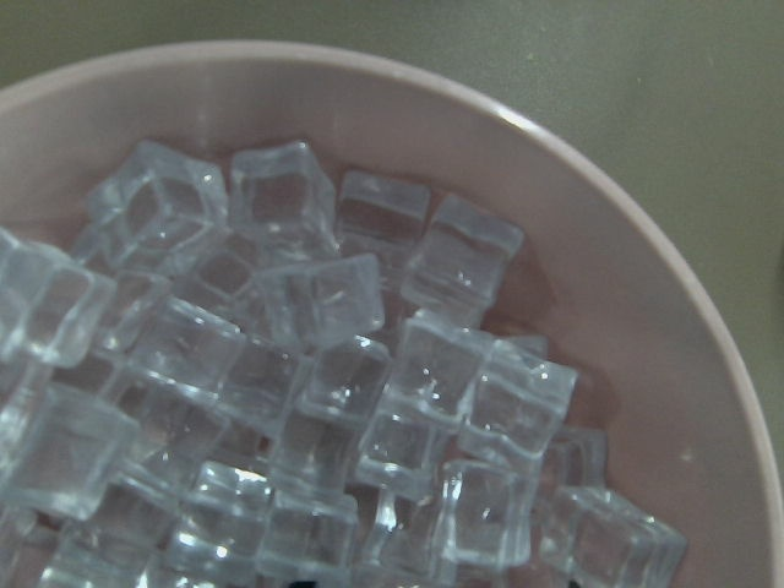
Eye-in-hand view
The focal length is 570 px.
Quick one: depth of the ice at (461, 257)? Use meters.
0.139 metres
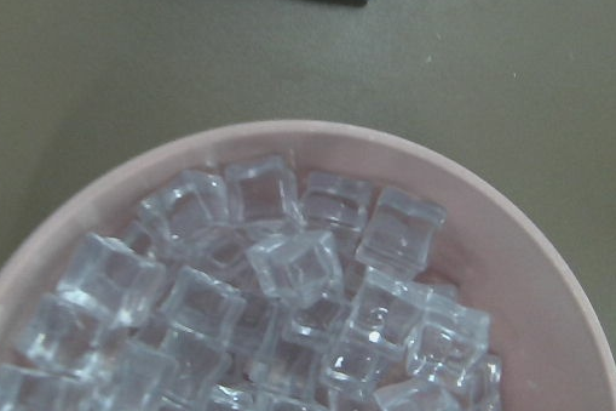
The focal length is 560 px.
Quick one: depth of the ice at (404, 223)? Use meters.
0.192 metres
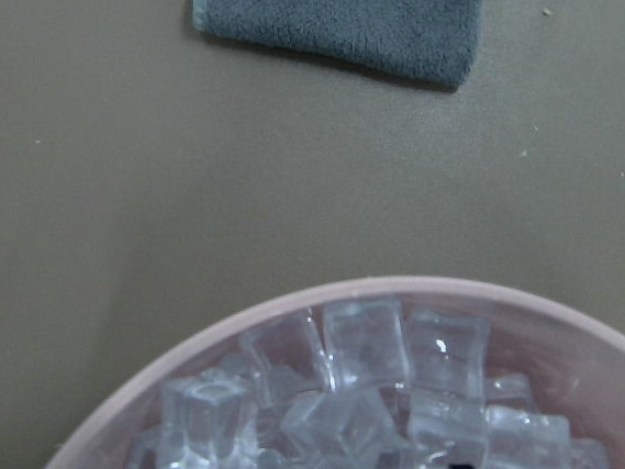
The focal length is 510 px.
Quick one: depth of the ice at (366, 348)? Use meters.
0.171 metres
